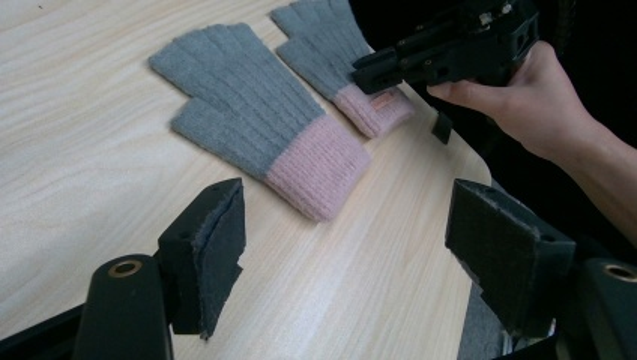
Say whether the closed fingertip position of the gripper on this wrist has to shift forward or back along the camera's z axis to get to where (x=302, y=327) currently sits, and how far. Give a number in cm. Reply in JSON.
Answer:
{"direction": "forward", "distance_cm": 7.2}

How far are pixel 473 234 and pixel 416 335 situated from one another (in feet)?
0.544

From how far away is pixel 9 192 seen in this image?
14.5 cm

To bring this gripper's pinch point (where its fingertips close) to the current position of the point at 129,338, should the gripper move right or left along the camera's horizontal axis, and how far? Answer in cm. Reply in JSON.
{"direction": "left", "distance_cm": 3.8}

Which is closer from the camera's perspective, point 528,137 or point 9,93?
point 9,93

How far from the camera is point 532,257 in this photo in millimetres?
68

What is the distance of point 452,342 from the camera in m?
0.237

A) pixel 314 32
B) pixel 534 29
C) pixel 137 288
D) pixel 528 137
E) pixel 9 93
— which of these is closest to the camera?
pixel 137 288

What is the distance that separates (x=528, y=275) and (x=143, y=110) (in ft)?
0.669

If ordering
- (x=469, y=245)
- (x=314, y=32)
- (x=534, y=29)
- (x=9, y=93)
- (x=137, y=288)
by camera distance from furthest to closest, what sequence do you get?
(x=314, y=32) > (x=534, y=29) > (x=9, y=93) > (x=469, y=245) > (x=137, y=288)

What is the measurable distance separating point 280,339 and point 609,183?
282 millimetres

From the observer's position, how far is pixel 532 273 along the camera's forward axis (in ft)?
0.225

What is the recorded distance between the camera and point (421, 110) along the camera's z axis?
354mm

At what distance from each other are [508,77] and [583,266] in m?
0.254

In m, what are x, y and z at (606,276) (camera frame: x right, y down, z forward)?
(0.054, 0.018, 0.061)

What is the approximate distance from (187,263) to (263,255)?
5.04 inches

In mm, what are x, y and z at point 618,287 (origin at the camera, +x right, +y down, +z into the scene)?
(54, 19, 58)

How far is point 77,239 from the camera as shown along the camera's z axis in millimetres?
150

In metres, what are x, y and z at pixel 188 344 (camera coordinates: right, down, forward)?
(-0.062, 0.078, 0.154)

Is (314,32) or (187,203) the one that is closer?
(187,203)

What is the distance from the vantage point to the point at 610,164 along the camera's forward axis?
25.4 centimetres

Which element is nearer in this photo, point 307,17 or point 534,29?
point 534,29

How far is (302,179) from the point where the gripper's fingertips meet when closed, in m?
0.098

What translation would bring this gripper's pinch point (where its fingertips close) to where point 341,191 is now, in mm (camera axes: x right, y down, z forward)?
(6, 0, 107)

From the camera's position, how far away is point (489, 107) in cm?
26.8

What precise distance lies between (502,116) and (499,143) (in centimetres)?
14.4

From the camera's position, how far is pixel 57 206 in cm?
15.2
